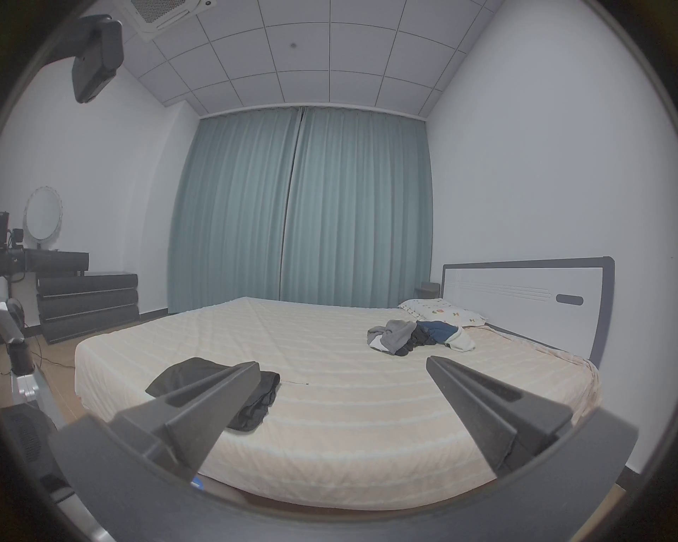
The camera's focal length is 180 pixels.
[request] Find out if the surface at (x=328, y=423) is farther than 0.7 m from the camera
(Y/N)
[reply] N.
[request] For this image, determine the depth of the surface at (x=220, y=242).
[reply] About 1.90 m.
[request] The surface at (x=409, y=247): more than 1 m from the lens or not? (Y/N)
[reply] Y.
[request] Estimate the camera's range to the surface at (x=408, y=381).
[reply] About 0.50 m.
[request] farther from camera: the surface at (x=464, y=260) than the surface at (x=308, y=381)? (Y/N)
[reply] Y.
